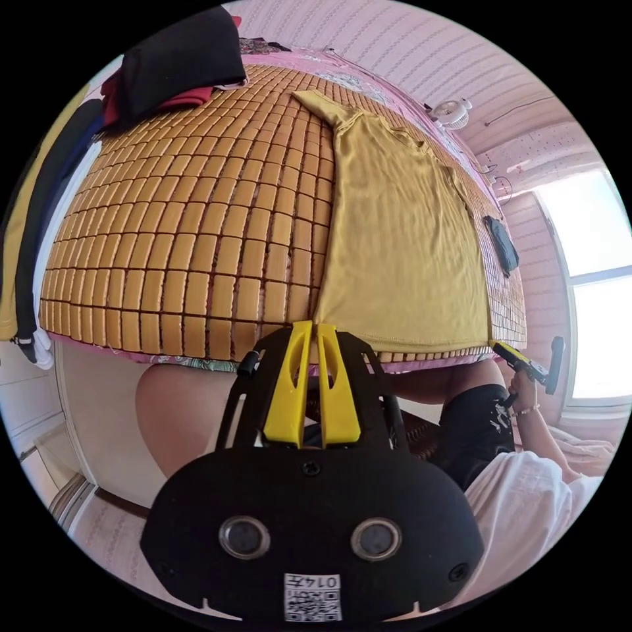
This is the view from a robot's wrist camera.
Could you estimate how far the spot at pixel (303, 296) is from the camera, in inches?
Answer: Roughly 6.6 in.
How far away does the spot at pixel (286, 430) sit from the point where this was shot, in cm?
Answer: Its depth is about 6.1 cm.
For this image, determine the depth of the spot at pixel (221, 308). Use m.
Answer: Maybe 0.142 m.
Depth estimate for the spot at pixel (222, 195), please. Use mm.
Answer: Roughly 144 mm from the viewpoint.
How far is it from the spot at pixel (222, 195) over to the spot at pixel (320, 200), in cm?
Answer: About 10.9 cm.
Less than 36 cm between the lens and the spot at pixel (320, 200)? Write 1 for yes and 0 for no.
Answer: 1
